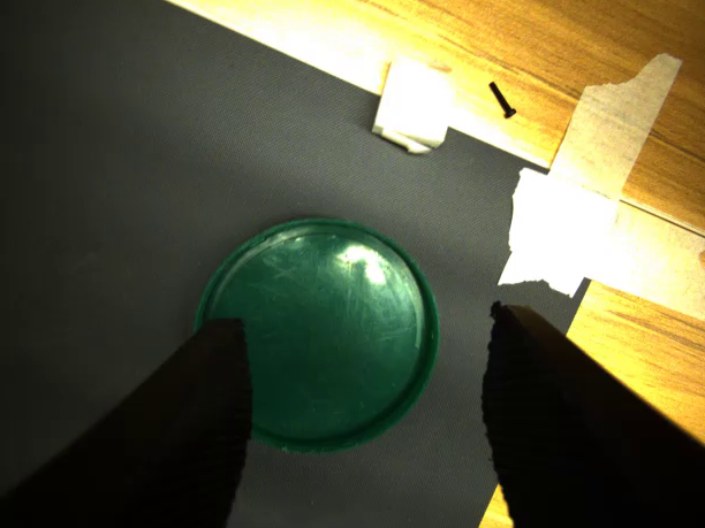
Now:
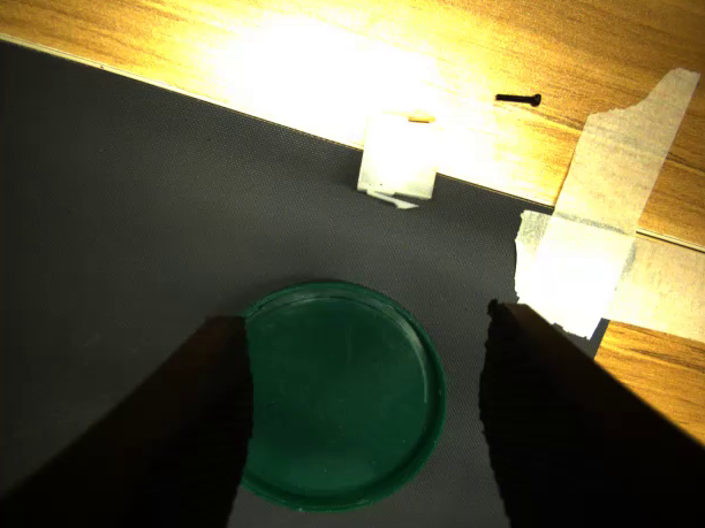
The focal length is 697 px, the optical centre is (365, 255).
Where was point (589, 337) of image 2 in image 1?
[571, 295]
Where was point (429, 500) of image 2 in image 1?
[411, 448]
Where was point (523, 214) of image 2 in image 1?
[522, 172]
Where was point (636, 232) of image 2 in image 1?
[619, 200]
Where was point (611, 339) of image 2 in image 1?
[590, 300]
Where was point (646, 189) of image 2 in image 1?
[630, 160]
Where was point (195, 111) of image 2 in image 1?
[221, 36]
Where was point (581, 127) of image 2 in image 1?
[578, 96]
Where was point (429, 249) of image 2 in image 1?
[432, 196]
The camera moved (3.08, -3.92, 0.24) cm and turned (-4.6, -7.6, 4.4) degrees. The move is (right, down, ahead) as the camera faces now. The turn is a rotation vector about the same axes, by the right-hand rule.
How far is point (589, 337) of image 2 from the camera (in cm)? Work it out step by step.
Same point in image 1: (571, 295)
Lens distortion: small
Corrected for the turn = (571, 295) rotated by (4.6, 7.6, -4.4) degrees = (677, 219)
Shift in y = 219 - 337 = -118 px
Pixels from centre = 219 - 255 = -36 px
Depth = (focal length * move down - pixels from centre * move ahead) / shift = (697 * (-3.92) - (-36) * 0.24) / (-118) = (-2732.24 - (-8.64)) / (-118) = -2723.6 / (-118) = 23.1 cm
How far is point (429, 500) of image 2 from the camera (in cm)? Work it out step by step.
Same point in image 1: (411, 448)
Lens distortion: small
Corrected for the turn = (411, 448) rotated by (4.6, 7.6, -4.4) degrees = (516, 384)
Shift in y = 384 - 500 = -116 px
Pixels from centre = 384 - 255 = 129 px
Depth = (focal length * move down - pixels from centre * move ahead) / shift = (697 * (-3.92) - 129 * 0.24) / (-116) = (-2732.24 - 30.96) / (-116) = -2763.2 / (-116) = 23.8 cm
